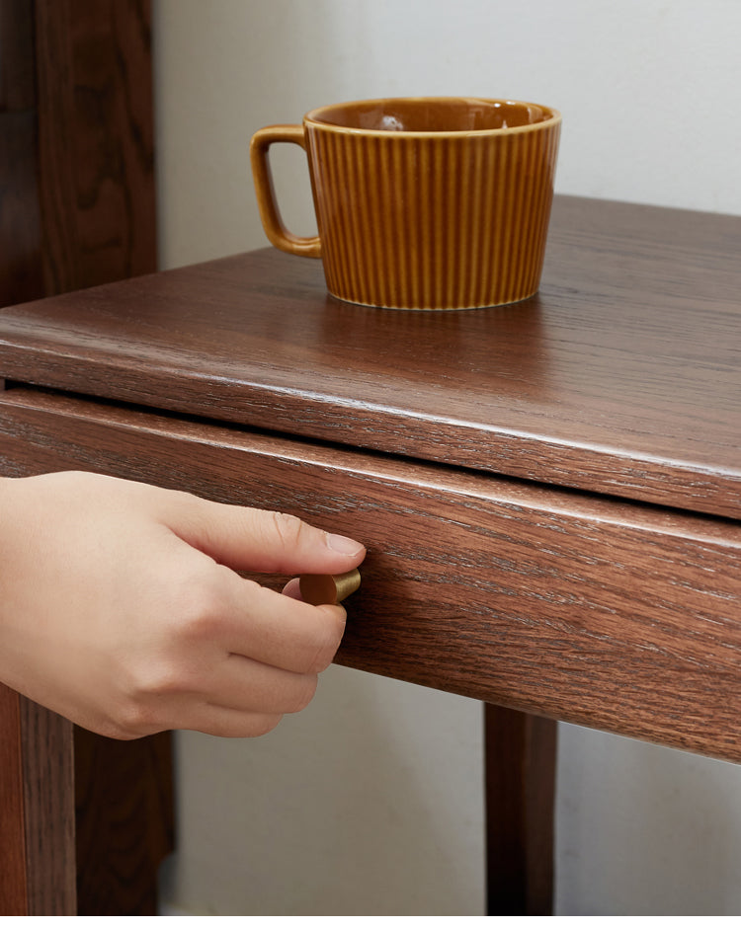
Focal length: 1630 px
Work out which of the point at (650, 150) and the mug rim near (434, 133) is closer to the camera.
The mug rim near (434, 133) is in front.
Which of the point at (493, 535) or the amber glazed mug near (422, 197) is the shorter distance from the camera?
The nearer one is the point at (493, 535).
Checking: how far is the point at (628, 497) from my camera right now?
The point at (628, 497) sits about 20.6 inches away.
